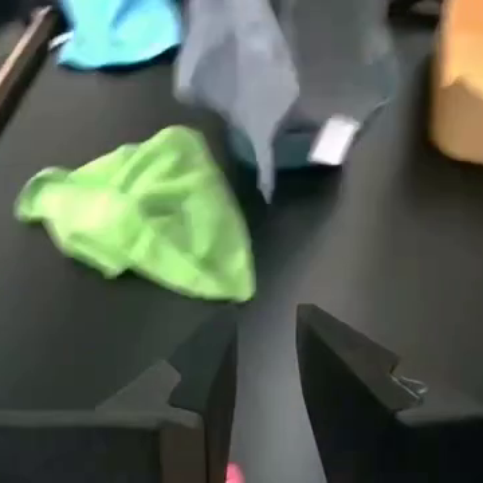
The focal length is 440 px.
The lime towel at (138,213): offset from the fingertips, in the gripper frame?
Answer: You'd move 0.110m left, 0.076m down and 0.366m forward.
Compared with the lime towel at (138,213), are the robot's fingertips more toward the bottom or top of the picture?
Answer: The robot's fingertips are closer to the bottom edge than the lime towel at (138,213).
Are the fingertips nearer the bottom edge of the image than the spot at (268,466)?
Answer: No.
